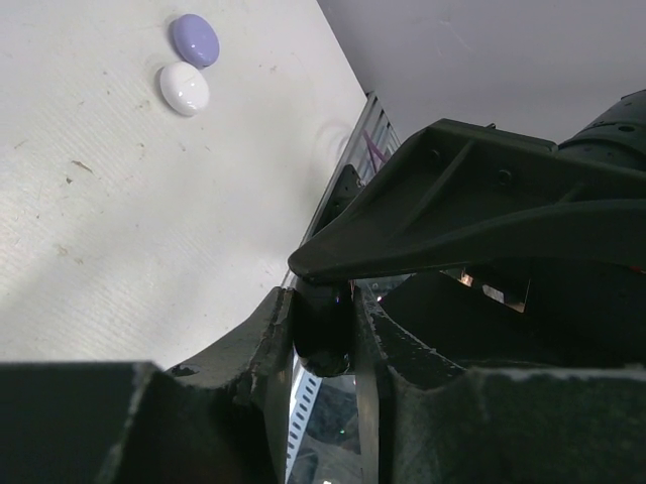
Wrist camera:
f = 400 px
Input: Estimate the true distance between the surface at (x=145, y=240) and the surface at (x=491, y=37).
Output: 605 mm.
Input: Estimate the true distance between the surface at (x=404, y=63) and the surface at (x=7, y=231).
Output: 645 mm.
Input: Estimate the true distance between the surface at (x=15, y=122) and the surface at (x=371, y=236).
Output: 277 mm.
Input: What's the distance to the surface at (x=378, y=114) from the camera position?
Output: 751 mm.
Input: How much farther from the viewer is the surface at (x=491, y=37) than the surface at (x=15, y=122)?
Output: 356 mm.
